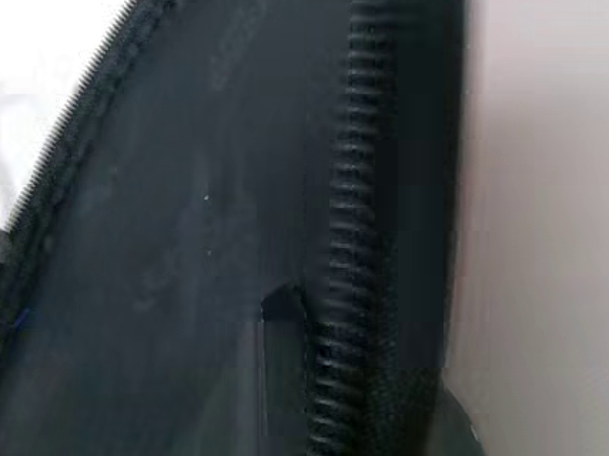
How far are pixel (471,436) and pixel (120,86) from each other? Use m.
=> Estimated: 0.13 m.
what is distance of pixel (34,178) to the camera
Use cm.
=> Close to 16 cm.
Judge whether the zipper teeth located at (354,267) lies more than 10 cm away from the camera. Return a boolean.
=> False
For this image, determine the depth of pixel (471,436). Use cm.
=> 7 cm or so.
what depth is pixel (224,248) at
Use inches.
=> Roughly 5 in.
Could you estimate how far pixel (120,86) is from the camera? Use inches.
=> Close to 6 in.
